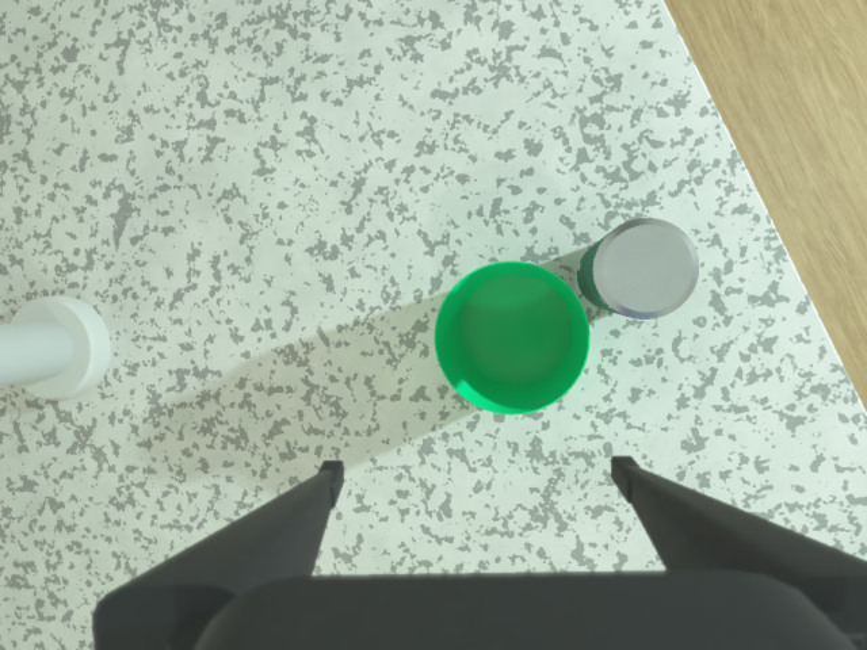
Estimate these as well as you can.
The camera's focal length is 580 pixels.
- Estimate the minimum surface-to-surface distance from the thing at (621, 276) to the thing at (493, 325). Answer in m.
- Roughly 0.008 m.
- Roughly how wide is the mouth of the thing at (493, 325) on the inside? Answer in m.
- Roughly 0.096 m.
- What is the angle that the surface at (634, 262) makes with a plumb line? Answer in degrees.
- Roughly 90°.
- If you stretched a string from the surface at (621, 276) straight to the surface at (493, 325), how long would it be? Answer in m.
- Roughly 0.156 m.
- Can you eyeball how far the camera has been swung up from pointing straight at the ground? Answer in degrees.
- Roughly 11°.
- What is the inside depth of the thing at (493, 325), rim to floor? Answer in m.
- Roughly 0.077 m.
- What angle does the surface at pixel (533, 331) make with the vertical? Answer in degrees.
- Roughly 90°.
